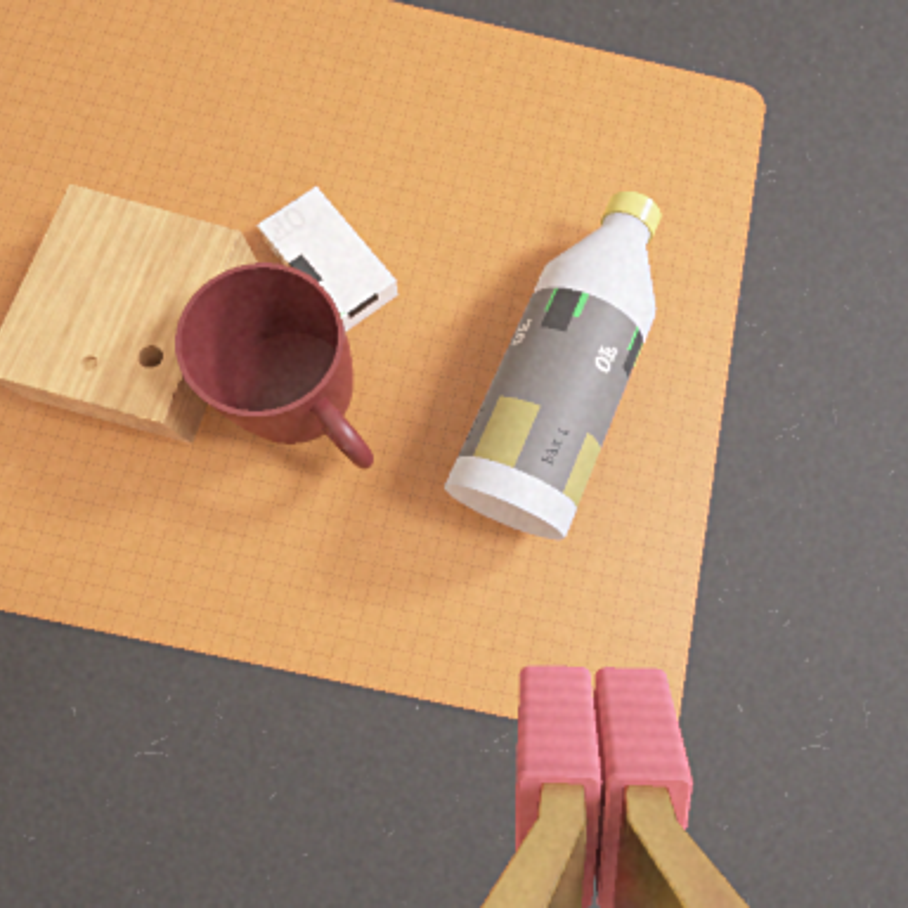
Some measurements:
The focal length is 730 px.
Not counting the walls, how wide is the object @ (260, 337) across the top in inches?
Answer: 3
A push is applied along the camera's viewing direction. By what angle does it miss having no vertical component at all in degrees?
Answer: 76
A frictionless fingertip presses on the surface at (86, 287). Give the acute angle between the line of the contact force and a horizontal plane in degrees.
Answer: 90
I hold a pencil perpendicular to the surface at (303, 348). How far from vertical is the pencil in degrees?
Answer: 1
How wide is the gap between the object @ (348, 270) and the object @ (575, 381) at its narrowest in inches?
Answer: 3
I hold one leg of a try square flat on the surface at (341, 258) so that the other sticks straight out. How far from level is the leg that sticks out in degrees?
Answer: 90
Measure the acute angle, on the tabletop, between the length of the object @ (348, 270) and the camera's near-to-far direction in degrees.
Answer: 38
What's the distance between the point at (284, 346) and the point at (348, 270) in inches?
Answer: 2
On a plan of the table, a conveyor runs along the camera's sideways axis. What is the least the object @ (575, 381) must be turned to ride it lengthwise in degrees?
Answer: 66
